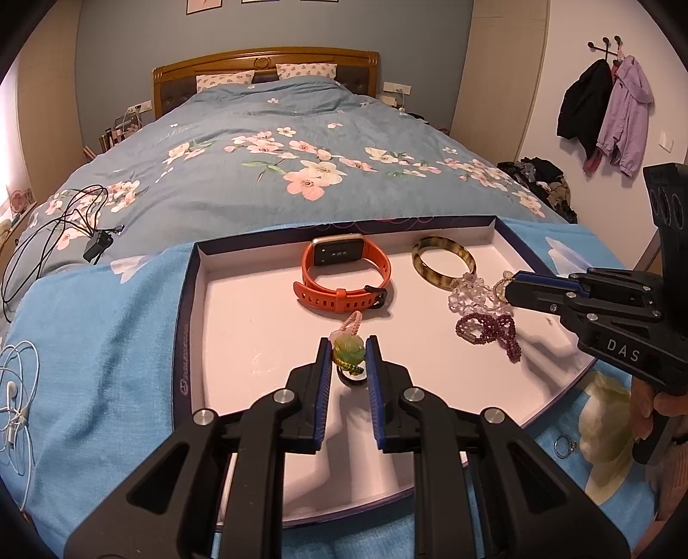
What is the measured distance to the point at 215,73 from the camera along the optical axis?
1.316 m

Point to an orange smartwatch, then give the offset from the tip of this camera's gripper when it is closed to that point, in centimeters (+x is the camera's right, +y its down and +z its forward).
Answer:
(344,270), offset (-0.2, -4.0, 8.0)

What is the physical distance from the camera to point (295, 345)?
0.526ft

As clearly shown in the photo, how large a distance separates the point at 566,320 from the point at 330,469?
0.505 ft

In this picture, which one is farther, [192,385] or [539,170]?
[539,170]

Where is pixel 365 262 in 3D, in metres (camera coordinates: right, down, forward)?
(0.015, -0.012, 0.220)

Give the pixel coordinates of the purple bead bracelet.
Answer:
(490,329)

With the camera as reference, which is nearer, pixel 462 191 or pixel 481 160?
pixel 462 191

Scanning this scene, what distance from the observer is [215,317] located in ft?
0.548

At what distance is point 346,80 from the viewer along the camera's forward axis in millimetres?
1606

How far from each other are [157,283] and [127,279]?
1.54 inches

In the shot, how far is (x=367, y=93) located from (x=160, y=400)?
2.251m

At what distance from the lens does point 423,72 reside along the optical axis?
68.69 inches

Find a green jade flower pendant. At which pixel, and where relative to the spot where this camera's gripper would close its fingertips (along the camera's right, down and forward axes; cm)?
[349,351], offset (0.1, 0.0, -0.9)

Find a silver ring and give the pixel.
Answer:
[563,446]

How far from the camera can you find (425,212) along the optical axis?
445mm

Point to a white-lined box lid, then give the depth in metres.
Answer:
(224, 326), 0.163 metres

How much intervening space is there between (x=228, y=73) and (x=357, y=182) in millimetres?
1749

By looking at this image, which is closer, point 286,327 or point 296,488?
point 296,488

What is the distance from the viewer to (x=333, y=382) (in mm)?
146

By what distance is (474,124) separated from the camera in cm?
186.6

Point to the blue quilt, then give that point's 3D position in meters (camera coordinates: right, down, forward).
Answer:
[300, 142], at (-0.127, -0.370, 0.654)

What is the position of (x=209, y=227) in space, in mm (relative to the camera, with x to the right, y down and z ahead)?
(-200, -72, 345)
